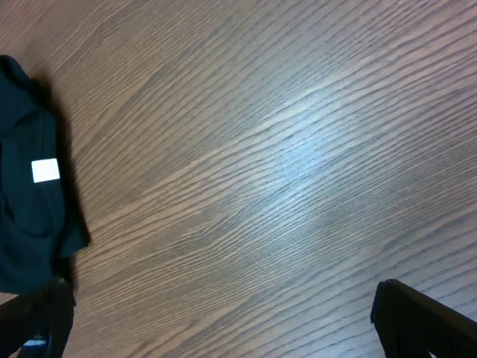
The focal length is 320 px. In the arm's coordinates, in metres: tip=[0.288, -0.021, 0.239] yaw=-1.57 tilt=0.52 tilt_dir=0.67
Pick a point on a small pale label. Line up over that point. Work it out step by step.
Small pale label: at (45, 172)
Going straight down, the gripper lands at: (304, 205)
Error right in the image ≈ -0.334 m
Error up in the image ≈ 0.031 m
Image right, in the arm's axes = (cos(yaw), sin(yaw)) = (cos(-1.57), sin(-1.57)) = (0.001, -1.000)
Image up, in the arm's axes = (-sin(yaw), cos(yaw)) = (1.000, 0.001)
Move = error right · image right + error up · image up = -0.334 · (0.001, -1.000) + 0.031 · (1.000, 0.001) = (0.031, 0.334) m
Goal = tip + move = (0.288, -0.021) + (0.031, 0.334) = (0.319, 0.313) m
Distance to move = √(0.031² + 0.334²) = 0.335 m
Lined up before the move (within 0.02 m)? 0.335 ≥ 0.02, so no
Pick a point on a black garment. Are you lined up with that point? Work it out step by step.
Black garment: at (30, 229)
Going straight down, the gripper lands at: (304, 205)
Error right in the image ≈ -0.352 m
Error up in the image ≈ -0.045 m
Image right, in the arm's axes = (cos(yaw), sin(yaw)) = (cos(-1.57), sin(-1.57)) = (0.001, -1.000)
Image up, in the arm's axes = (-sin(yaw), cos(yaw)) = (1.000, 0.001)
Move = error right · image right + error up · image up = -0.352 · (0.001, -1.000) + (-0.045) · (1.000, 0.001) = (-0.045, 0.352) m
Goal = tip + move = (0.288, -0.021) + (-0.045, 0.352) = (0.243, 0.331) m
Distance to move = √((-0.045)² + 0.352²) = 0.355 m
Lined up (within 0.02 m)? 0.355 ≥ 0.02, so no
